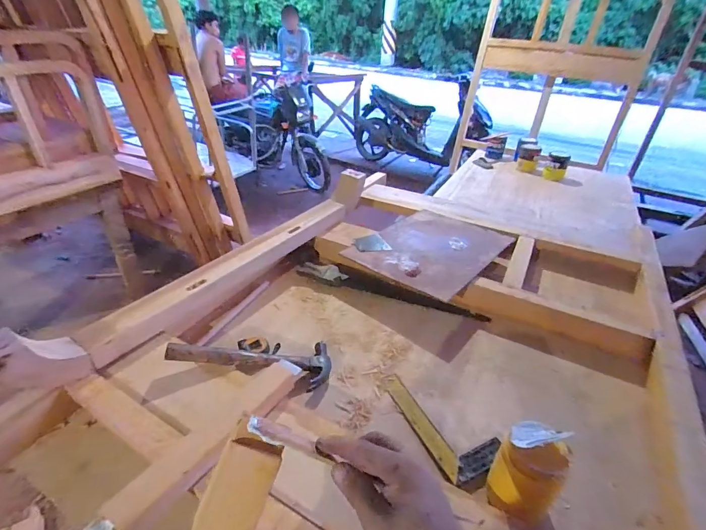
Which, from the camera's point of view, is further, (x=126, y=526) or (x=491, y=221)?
(x=491, y=221)

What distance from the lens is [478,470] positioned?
0.628 m

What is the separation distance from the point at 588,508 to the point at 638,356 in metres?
0.384

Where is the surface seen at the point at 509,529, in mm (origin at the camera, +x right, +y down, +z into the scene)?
(215, 363, 513)

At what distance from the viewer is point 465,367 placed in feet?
2.702

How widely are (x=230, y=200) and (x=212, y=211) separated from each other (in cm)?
16.0

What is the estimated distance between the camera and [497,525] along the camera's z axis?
1.698 feet

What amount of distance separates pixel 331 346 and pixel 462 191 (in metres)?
1.078

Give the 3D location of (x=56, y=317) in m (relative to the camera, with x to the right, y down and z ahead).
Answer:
(-1.726, 0.304, 2.169)

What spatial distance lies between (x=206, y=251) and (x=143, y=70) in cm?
101.0

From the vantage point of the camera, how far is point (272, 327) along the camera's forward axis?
917 millimetres

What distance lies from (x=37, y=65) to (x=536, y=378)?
1.942 meters

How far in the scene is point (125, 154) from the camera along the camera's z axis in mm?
2427

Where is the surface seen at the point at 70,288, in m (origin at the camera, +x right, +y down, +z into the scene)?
(-1.730, 0.144, 2.287)

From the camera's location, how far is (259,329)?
35.83 inches

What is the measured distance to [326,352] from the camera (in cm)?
84.0

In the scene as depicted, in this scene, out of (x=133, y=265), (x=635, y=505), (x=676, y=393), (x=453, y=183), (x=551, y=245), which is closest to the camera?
(x=635, y=505)

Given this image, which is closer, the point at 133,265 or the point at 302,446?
the point at 302,446

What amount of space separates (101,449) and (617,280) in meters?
1.267

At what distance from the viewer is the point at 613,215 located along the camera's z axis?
1428 millimetres

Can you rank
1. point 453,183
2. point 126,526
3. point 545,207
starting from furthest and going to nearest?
point 453,183 > point 545,207 > point 126,526

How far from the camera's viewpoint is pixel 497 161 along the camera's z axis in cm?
192.8

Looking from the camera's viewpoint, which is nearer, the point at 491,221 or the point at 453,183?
the point at 491,221
